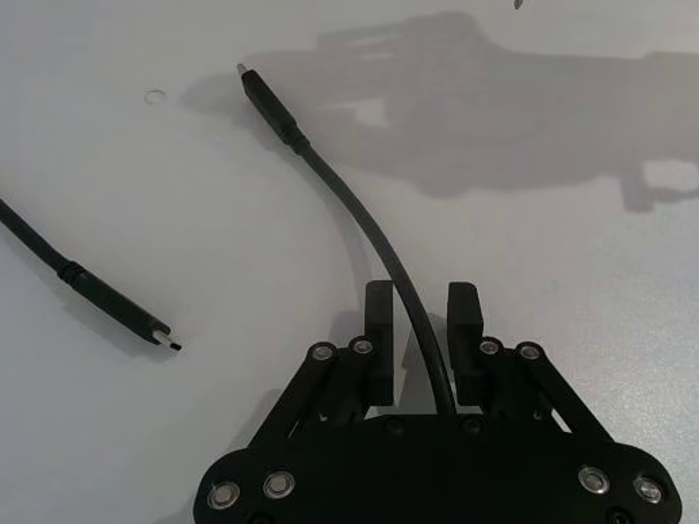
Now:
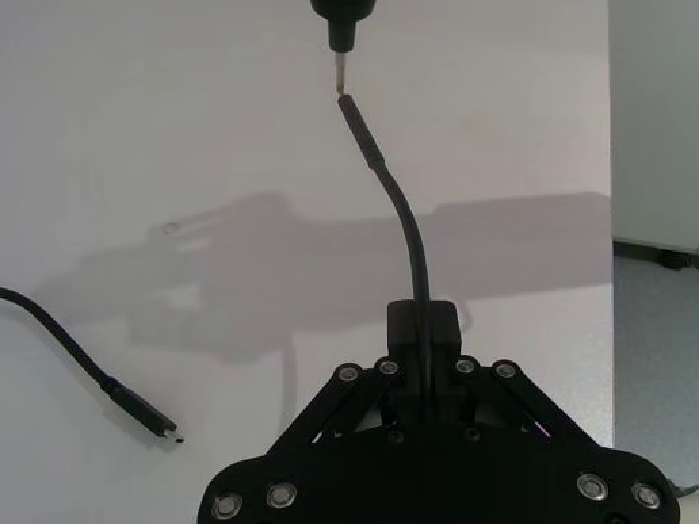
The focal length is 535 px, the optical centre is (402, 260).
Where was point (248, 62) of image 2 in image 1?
out of view
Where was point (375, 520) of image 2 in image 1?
on the gripper
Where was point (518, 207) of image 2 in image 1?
[642, 87]
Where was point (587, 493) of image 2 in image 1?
on the gripper
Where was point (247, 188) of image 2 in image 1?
[279, 28]
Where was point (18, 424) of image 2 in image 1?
out of view
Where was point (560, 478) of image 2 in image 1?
on the gripper
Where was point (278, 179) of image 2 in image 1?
[322, 20]
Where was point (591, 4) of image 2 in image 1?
out of view
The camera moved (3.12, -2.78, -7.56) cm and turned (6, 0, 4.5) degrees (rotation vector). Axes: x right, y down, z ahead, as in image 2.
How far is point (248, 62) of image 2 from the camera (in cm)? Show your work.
Match in image 1: out of view, so can't triangulate
Estimated depth ≈ 37.0 cm
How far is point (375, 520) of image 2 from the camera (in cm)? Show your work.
Match in image 1: it moves with the camera, so can't triangulate
Estimated depth ≈ 9.7 cm
